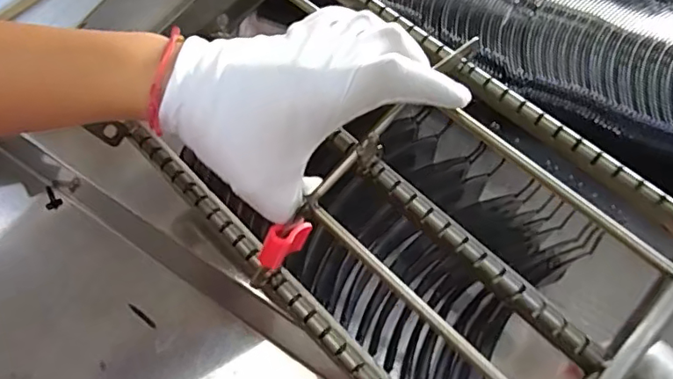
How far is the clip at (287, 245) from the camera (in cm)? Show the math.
Edge pixels: (296, 221), (270, 270)
Physical size: about 3.0 cm
Size in pixels = sqrt((296 - 270)^2 + (270 - 221)^2) = 55 px
Focal length: about 550 px
Distance = focal length * physical size / size in pixels = 550 * 3.0 / 55 = 30.0 cm
